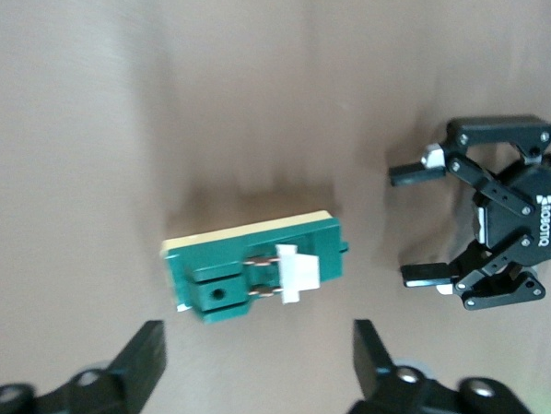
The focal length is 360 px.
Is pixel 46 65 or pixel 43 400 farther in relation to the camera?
pixel 46 65

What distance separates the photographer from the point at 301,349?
31.0 centimetres

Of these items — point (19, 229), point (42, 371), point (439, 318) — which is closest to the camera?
point (19, 229)

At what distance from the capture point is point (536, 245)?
0.821 feet

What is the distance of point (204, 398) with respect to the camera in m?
0.30

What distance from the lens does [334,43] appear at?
0.23m

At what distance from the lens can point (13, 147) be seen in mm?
207

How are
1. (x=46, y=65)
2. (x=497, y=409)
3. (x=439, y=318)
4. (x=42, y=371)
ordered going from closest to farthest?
(x=497, y=409) < (x=46, y=65) < (x=42, y=371) < (x=439, y=318)

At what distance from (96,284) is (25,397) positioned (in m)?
0.16

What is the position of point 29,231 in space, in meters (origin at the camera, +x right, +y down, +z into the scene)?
(-0.155, 0.016, 0.225)

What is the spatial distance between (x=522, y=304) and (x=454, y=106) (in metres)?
0.23

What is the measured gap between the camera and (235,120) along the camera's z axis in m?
0.23

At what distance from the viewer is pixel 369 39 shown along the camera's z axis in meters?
0.23

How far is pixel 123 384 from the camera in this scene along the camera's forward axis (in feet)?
0.38

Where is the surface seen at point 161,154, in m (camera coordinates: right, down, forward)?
(-0.072, -0.033, 0.227)

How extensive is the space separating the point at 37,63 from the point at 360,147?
205 millimetres

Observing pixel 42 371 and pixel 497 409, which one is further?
pixel 42 371

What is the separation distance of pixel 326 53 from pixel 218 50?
0.227 feet

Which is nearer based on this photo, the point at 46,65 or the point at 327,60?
the point at 46,65

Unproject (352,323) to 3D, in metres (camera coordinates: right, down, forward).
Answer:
(0.068, 0.102, 0.313)

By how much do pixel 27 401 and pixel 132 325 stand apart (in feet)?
0.56

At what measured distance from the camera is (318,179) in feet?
0.85

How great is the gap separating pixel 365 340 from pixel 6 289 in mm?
232
